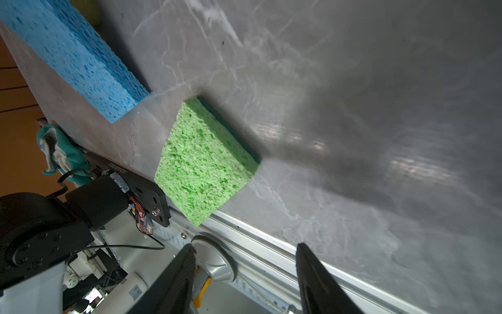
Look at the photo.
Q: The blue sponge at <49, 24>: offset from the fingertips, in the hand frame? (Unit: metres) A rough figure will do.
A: You'd move 0.14 m to the left, 0.11 m up and 0.09 m forward.
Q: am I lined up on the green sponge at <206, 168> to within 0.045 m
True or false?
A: true
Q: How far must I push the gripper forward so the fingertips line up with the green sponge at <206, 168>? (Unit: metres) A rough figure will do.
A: I'd say 0.06 m.
